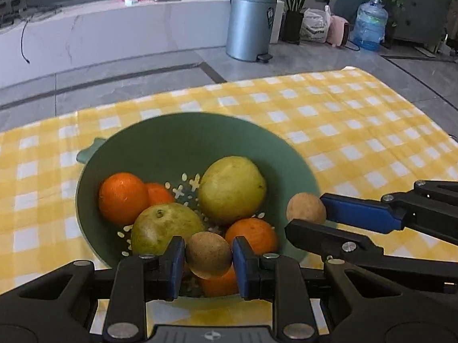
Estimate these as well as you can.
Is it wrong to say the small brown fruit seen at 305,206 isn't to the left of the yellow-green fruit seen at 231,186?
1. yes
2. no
2
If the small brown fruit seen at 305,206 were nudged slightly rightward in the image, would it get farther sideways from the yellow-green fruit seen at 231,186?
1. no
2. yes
2
